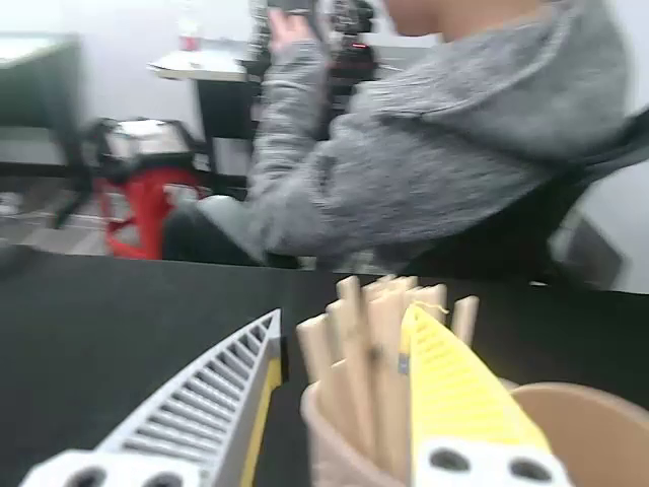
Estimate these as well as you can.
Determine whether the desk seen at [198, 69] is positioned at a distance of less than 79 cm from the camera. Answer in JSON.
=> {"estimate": false}
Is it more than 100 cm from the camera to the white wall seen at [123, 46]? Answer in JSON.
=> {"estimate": true}
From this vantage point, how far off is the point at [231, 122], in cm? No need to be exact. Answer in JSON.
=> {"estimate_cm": 175}
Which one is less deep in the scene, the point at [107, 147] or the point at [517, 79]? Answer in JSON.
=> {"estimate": "point at [517, 79]"}
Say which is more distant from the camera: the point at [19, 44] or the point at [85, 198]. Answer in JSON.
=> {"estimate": "point at [85, 198]"}
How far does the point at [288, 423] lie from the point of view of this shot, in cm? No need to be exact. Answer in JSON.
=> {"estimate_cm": 38}
